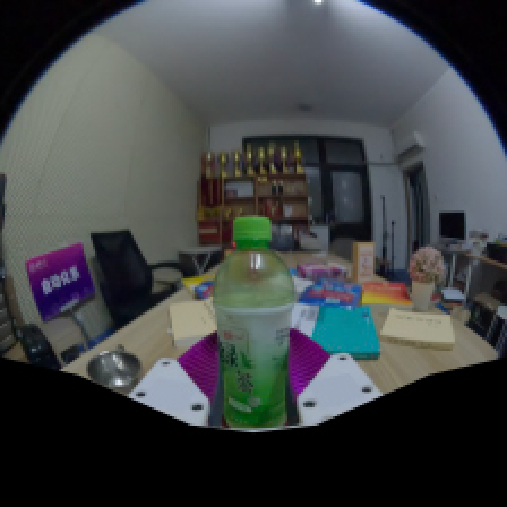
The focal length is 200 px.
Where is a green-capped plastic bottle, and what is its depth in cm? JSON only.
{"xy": [254, 324], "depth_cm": 9.8}
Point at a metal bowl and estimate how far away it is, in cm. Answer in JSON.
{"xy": [112, 365], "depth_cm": 16.4}
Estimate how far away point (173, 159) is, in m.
2.254
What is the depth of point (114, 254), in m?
1.126
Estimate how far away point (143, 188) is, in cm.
176.9
